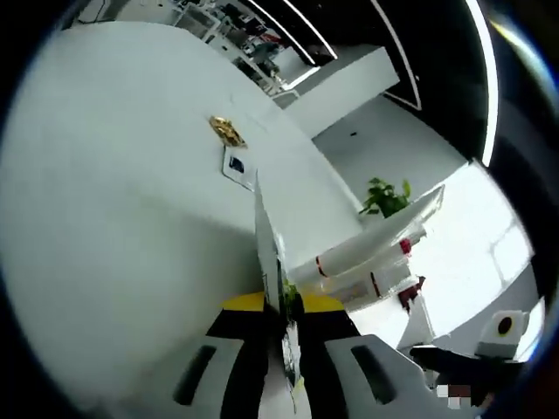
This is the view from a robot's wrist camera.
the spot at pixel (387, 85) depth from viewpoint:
2.18 m
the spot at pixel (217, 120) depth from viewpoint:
0.26 m
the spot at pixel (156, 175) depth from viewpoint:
0.12 m
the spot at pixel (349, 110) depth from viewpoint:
2.55 m
